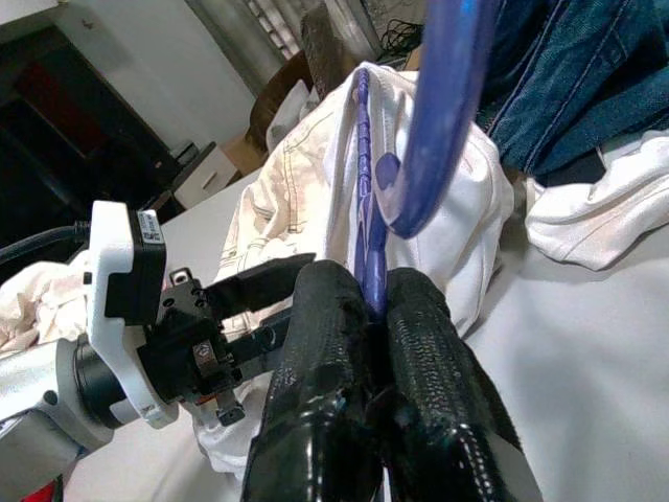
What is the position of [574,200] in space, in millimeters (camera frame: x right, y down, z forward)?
(137, -27, 241)

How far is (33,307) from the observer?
1.795 feet

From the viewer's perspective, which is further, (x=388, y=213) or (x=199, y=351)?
(x=199, y=351)

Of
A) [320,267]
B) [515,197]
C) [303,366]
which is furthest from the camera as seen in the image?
[515,197]

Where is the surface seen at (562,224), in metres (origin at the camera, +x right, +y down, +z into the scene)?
(0.133, -0.013, 0.247)

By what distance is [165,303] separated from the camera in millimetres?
210

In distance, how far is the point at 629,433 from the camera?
0.168 meters

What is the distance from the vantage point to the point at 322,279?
79 mm

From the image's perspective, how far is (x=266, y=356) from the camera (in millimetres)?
206

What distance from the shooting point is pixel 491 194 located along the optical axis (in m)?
0.221

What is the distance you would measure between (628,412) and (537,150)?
0.142 metres

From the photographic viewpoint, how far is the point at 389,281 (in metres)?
0.087

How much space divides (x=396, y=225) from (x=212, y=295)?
181 mm

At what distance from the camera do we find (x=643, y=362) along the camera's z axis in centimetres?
18.3

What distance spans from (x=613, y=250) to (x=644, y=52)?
102 millimetres

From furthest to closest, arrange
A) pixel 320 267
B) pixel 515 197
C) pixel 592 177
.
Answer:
pixel 515 197 > pixel 592 177 > pixel 320 267

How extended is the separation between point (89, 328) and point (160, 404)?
5.2 centimetres

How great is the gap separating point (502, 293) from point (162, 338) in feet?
0.659

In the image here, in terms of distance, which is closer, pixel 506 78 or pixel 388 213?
pixel 388 213

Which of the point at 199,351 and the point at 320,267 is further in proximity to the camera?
the point at 199,351

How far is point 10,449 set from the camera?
17.4cm

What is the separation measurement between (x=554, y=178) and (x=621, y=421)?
0.481ft

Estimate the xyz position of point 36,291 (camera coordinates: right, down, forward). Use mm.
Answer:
(-409, 61, 560)
